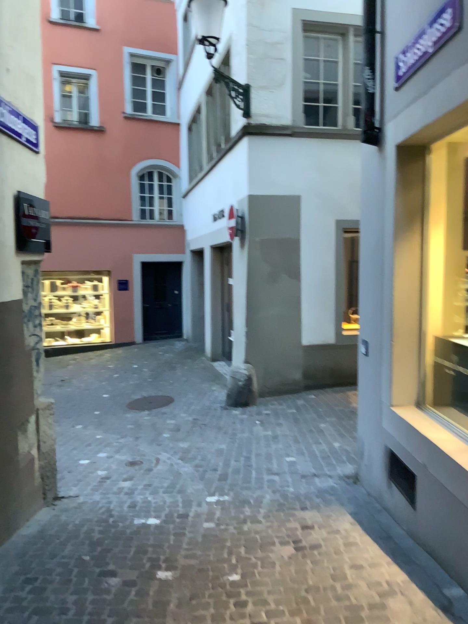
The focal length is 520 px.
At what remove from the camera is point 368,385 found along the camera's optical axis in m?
3.94

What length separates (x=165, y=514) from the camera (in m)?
3.66

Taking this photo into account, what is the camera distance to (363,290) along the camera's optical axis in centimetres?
397

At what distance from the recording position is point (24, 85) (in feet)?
11.3

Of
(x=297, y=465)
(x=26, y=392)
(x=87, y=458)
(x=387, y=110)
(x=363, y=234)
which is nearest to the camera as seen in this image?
(x=387, y=110)

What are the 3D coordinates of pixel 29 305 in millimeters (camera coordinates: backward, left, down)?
(-3836, 1497, -3)

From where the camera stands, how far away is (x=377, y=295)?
3637 mm

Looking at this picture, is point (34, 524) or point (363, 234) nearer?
point (34, 524)

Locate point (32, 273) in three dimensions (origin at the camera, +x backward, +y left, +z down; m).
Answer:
(-3.85, 1.48, -0.24)

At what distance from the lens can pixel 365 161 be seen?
383cm

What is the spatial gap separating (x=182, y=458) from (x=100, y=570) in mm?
2208

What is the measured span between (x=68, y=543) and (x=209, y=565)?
35.5 inches

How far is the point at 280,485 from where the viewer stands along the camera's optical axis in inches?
166

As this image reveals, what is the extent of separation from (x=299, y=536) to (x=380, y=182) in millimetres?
2357

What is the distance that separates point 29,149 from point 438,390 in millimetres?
3242

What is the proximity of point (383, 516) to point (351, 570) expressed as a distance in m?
0.80

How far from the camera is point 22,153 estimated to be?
358 centimetres

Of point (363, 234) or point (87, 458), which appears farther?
point (87, 458)

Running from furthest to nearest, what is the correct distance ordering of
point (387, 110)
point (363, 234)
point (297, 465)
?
point (297, 465), point (363, 234), point (387, 110)

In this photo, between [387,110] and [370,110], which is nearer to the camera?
[387,110]

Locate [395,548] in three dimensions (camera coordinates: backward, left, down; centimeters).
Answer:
(-292, -91, 136)

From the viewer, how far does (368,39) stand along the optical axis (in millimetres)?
3631

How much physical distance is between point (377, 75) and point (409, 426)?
7.75ft
